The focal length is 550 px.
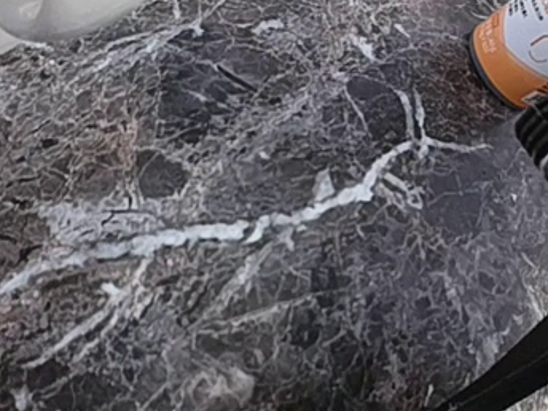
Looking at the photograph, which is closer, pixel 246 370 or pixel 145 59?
pixel 246 370

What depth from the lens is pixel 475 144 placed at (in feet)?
0.796

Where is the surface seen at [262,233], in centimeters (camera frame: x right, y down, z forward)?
(-0.4, 0.9, 17.6)

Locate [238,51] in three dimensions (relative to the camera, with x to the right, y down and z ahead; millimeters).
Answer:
(-13, -57, 197)

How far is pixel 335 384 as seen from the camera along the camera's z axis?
169mm

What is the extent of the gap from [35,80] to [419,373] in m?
0.163

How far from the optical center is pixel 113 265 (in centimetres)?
15.1

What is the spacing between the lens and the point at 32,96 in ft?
0.509

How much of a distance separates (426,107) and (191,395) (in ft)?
0.521

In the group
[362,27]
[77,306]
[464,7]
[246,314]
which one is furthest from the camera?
[464,7]

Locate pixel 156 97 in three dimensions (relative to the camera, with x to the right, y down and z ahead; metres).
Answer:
(-0.038, -0.035, 0.175)

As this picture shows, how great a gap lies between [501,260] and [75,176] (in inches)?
6.93

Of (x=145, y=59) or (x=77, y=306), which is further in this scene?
(x=145, y=59)

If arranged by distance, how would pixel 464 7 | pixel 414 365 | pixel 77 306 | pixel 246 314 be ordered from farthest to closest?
pixel 464 7 → pixel 414 365 → pixel 246 314 → pixel 77 306

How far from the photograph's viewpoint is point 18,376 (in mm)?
128

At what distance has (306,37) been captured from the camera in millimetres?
215

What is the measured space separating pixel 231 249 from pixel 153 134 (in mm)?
44

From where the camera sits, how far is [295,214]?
0.184 metres

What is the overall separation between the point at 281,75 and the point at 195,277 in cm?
8.6

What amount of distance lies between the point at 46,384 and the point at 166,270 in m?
0.048

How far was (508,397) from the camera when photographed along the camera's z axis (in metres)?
0.150

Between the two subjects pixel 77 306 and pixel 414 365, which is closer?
pixel 77 306

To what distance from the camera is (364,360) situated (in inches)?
6.97
